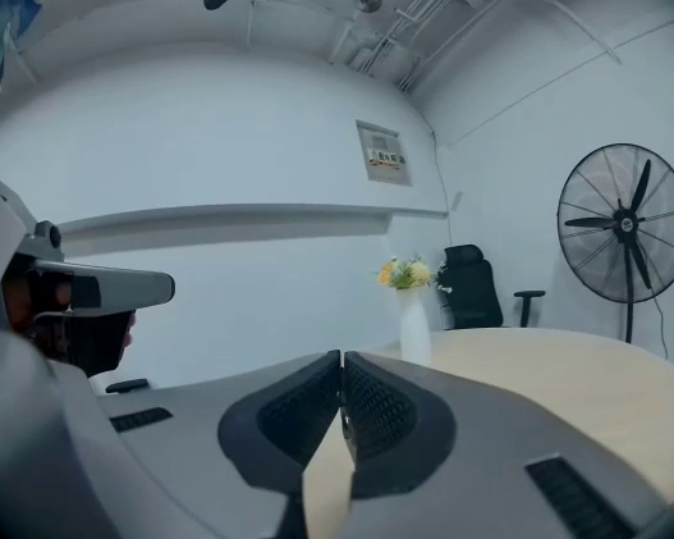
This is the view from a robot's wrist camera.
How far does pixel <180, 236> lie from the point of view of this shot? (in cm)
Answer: 90
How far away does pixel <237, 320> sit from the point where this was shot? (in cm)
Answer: 98
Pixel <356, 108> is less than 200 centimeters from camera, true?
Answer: Yes
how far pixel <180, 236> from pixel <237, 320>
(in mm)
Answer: 565
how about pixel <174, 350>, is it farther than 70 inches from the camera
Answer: No
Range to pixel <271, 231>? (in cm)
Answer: 111
